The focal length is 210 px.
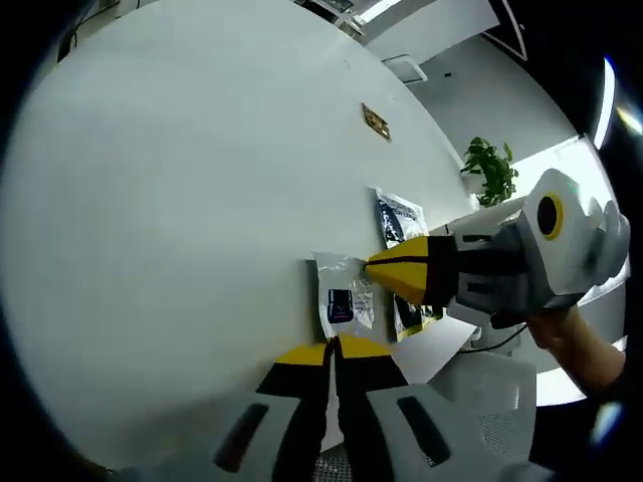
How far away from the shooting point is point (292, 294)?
12.9 cm

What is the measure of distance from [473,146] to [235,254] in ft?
3.982

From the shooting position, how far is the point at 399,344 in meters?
0.181

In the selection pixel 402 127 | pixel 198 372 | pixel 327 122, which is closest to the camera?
pixel 198 372

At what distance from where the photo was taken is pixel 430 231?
0.285m

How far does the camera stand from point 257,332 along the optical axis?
0.107 m

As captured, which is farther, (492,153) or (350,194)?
(492,153)

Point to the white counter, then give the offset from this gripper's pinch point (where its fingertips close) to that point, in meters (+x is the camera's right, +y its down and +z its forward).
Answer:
(150, 201), offset (-0.094, -0.072, -0.039)

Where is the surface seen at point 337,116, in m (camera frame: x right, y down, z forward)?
(0.013, -0.155, 0.235)

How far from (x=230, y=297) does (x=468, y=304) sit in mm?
140

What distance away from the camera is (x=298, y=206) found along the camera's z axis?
15.3 centimetres

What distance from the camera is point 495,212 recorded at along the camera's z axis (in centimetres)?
20.5

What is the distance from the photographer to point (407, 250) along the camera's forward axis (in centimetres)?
15.1

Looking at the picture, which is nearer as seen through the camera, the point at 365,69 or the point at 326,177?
the point at 326,177

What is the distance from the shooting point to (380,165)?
26.2 centimetres

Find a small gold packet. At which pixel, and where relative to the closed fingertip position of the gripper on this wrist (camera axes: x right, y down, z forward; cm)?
[378,122], offset (9.0, -24.9, 18.7)

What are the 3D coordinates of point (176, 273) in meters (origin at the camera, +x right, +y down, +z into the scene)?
(-0.076, 0.017, 0.088)

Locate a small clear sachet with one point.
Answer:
(340, 302)

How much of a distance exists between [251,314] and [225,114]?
146 millimetres

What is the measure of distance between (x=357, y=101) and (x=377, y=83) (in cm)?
26.2
